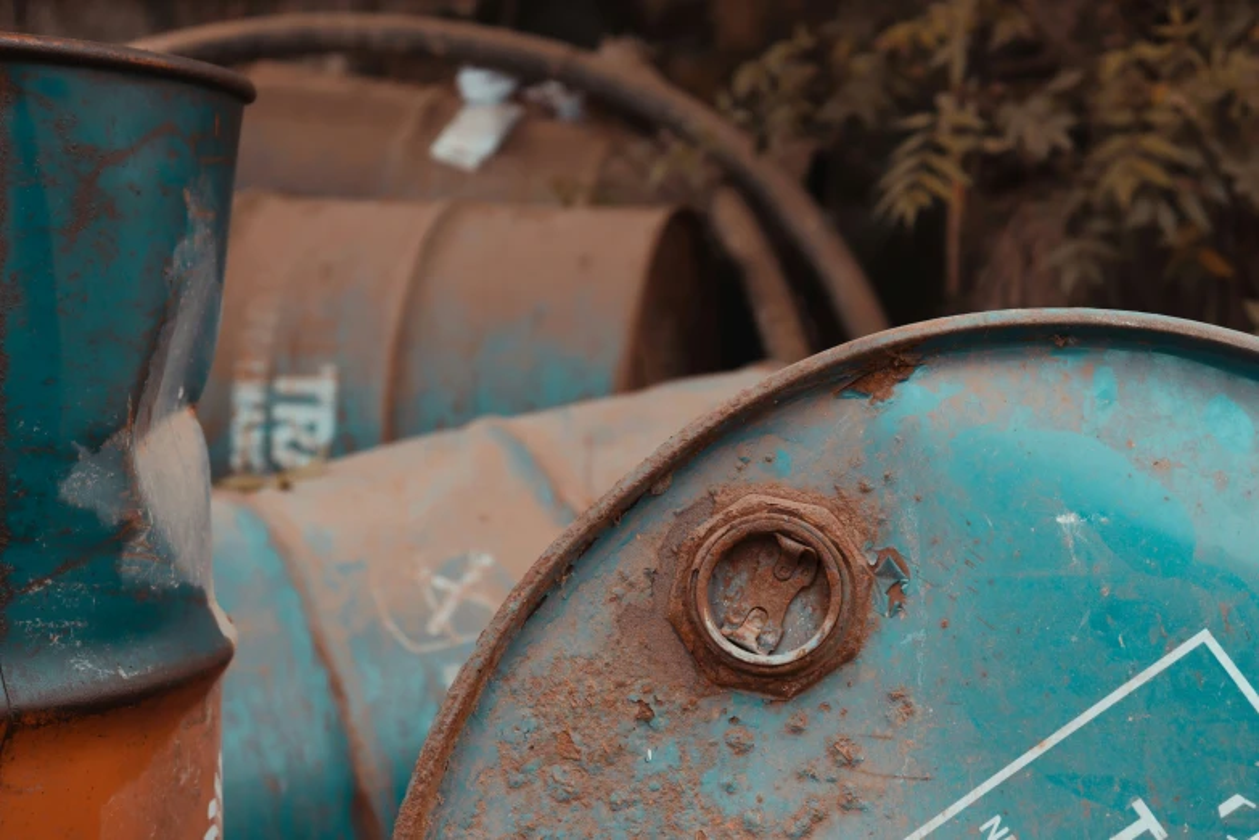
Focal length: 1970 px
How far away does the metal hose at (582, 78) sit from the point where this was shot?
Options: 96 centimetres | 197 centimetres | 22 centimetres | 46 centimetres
197 centimetres
